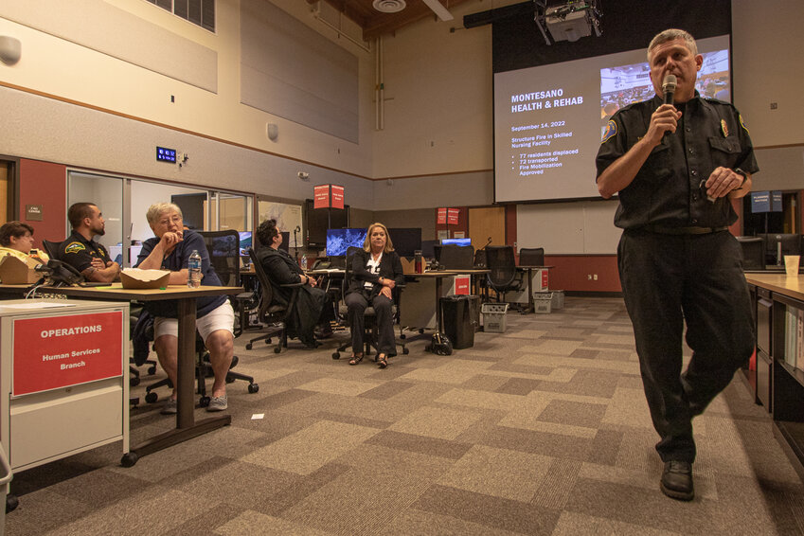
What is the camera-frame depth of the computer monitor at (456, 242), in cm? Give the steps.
Edges: (441, 241), (471, 241)
True size across the view ≈ 39.1 cm
Size in pixels = 471 - 441 = 30 px
Focal length ≈ 480 px
Depth = focal length × true size / size in pixels = 480 × 39.1 / 30 = 625.6 cm
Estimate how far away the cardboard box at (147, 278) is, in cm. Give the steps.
Edges: (120, 278), (169, 278)
True size across the view ≈ 21.1 cm
Size in pixels = 169 - 120 = 49 px
Depth = focal length × true size / size in pixels = 480 × 21.1 / 49 = 206.7 cm
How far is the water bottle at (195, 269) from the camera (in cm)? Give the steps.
Edges: (196, 249), (195, 288)
True size across the view ≈ 18.4 cm
Size in pixels = √((196 - 195)² + (288 - 249)²) = 39 px
Depth = focal length × true size / size in pixels = 480 × 18.4 / 39 = 226.5 cm
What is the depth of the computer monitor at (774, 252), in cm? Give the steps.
Edges: (763, 249), (803, 249)
True size across the view ≈ 30.6 cm
Size in pixels = 803 - 763 = 40 px
Depth = focal length × true size / size in pixels = 480 × 30.6 / 40 = 367.2 cm
